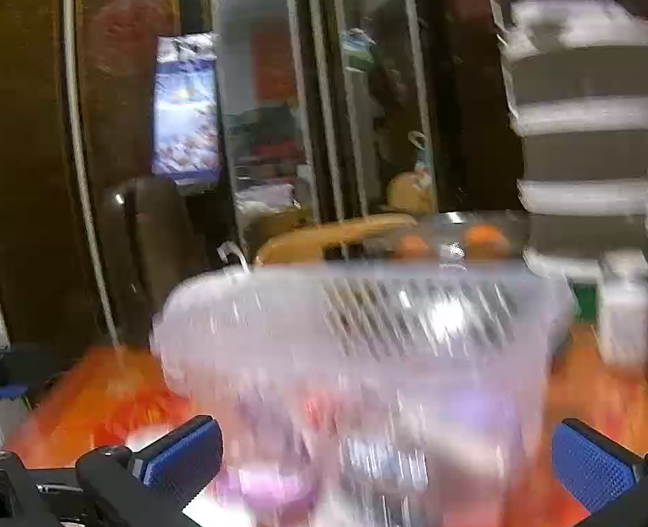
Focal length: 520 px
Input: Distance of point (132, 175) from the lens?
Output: Roughly 122.7 centimeters from the viewpoint.
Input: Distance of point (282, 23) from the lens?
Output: Roughly 123.6 centimeters from the viewpoint.
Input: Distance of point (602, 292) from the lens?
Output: Roughly 45.1 centimeters from the viewpoint.
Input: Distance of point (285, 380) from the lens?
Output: Roughly 30.6 centimeters from the viewpoint.
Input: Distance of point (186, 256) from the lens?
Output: Roughly 80.1 centimeters from the viewpoint.
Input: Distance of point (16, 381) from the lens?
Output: Roughly 20.9 centimeters from the viewpoint.
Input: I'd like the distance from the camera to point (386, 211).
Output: 138.5 centimeters.
